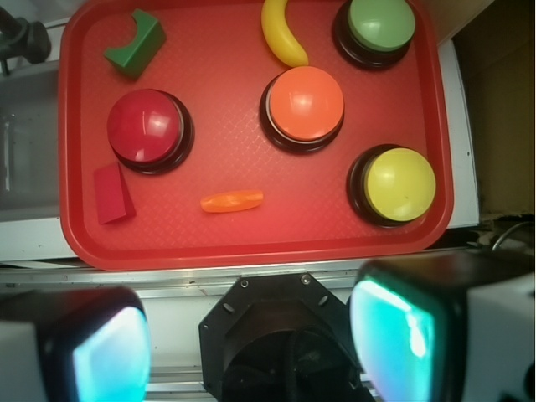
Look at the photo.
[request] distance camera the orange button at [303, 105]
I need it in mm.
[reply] 253 millimeters
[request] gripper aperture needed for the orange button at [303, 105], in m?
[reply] 0.070 meters
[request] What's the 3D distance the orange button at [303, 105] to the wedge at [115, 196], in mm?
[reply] 201 millimeters
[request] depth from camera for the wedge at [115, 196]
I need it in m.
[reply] 0.268 meters
